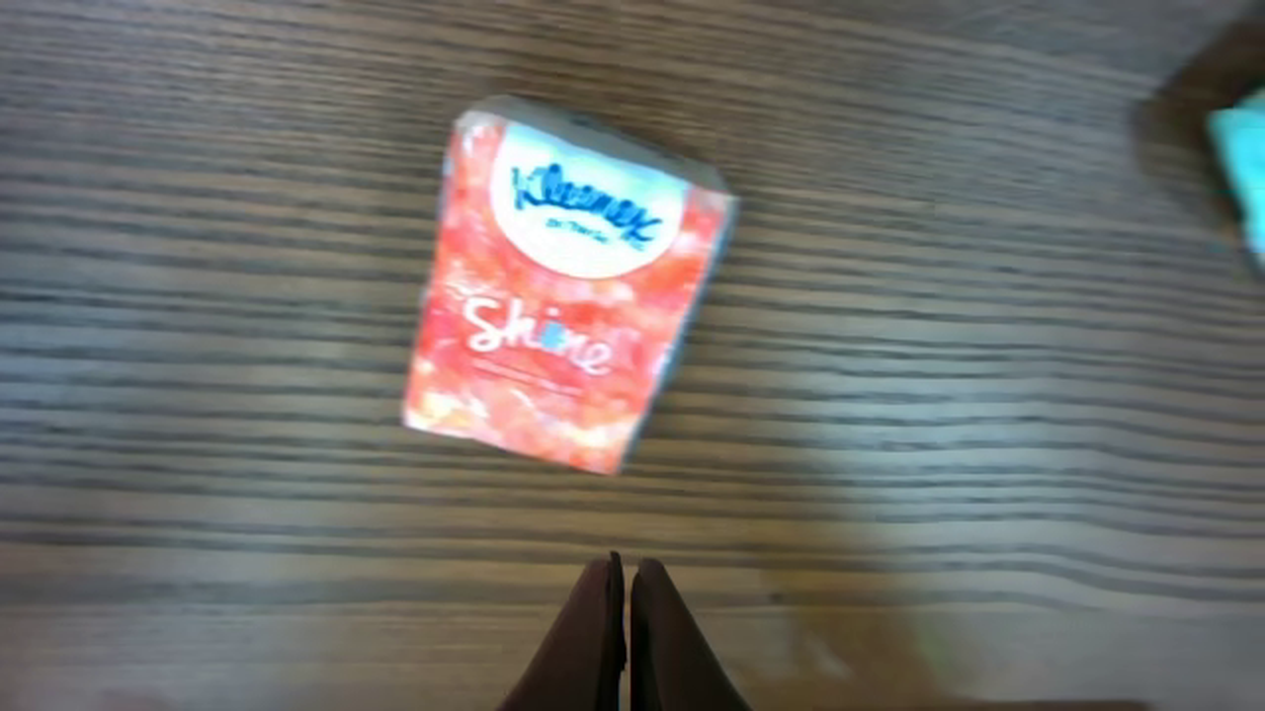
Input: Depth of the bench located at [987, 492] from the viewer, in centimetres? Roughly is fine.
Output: 21 cm
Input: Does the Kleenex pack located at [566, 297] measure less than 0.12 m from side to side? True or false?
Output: true
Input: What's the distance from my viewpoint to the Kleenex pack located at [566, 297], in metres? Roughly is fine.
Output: 0.13 m
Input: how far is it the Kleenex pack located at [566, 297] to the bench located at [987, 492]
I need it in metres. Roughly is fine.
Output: 0.16 m
